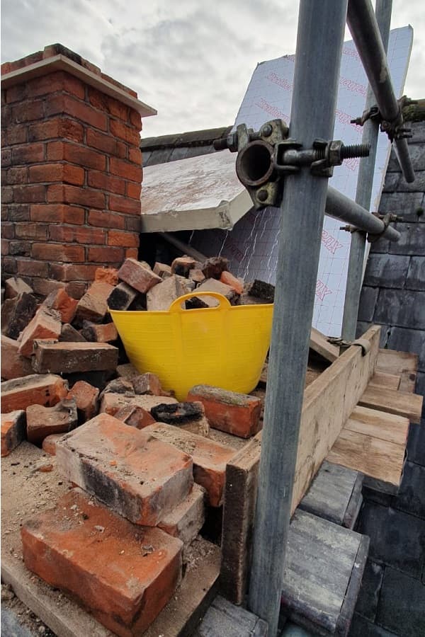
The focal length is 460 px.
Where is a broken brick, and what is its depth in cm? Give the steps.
Pixel: (125, 470)
Edge pixels: (60, 440), (185, 495)
Apparent span = sqrt((185 - 60)**2 + (495 - 440)**2) = 137 px
Real span ~ 22.5 cm
Distance = focal length * real span / apparent span = 460 * 22.5 / 137 = 75.5 cm
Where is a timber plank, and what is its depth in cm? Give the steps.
Pixel: (368, 456)
Edge pixels: (333, 444), (402, 466)
Apparent span = sqrt((402 - 333)**2 + (466 - 444)**2) = 72 px
Real span ~ 16.8 cm
Distance = focal length * real span / apparent span = 460 * 16.8 / 72 = 107.3 cm
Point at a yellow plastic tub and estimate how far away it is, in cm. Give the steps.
Pixel: (198, 344)
Edge pixels: (122, 340), (269, 345)
Apparent span = sqrt((269 - 122)**2 + (345 - 340)**2) = 147 px
Real span ~ 38.2 cm
Distance = focal length * real span / apparent span = 460 * 38.2 / 147 = 119.5 cm
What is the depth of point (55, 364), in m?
1.150
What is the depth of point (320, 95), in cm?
61.3
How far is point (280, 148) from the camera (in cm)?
62.2
